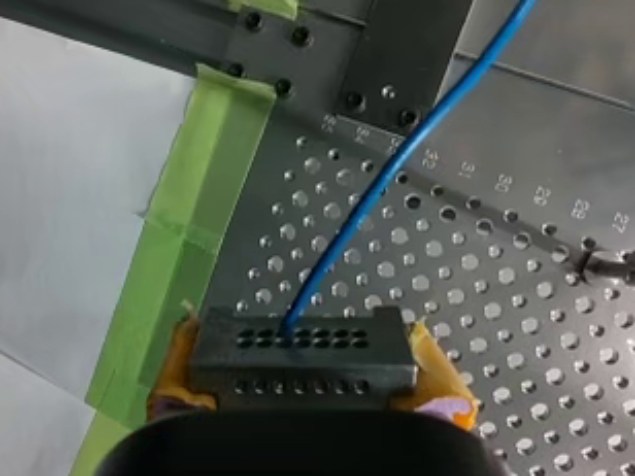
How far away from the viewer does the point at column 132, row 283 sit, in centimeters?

Approximately 37 cm.

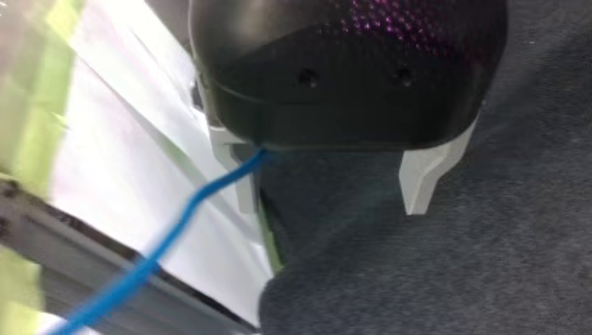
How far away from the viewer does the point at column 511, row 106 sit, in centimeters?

Approximately 52 cm.

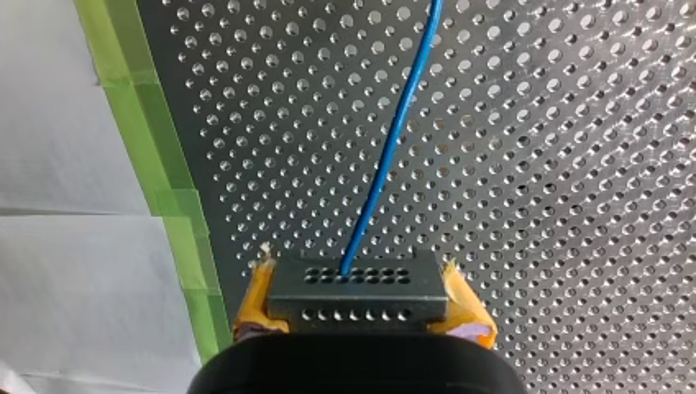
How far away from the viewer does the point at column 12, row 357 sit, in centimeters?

Approximately 62 cm.

